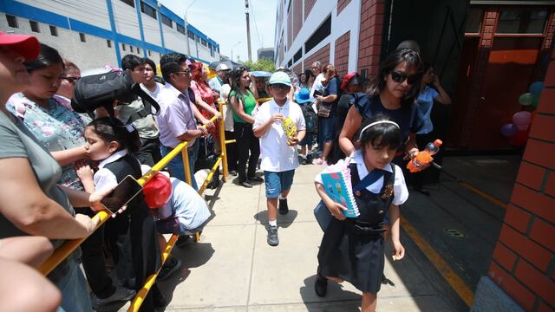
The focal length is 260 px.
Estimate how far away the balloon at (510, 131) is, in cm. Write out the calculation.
Opposite edges: (500, 130), (517, 130)
Real span ≈ 34.3 cm
Span in pixels = 517 − 500 = 17 px
Depth = focal length × real span ÷ span in pixels = 260 × 34.3 ÷ 17 = 524.6 cm
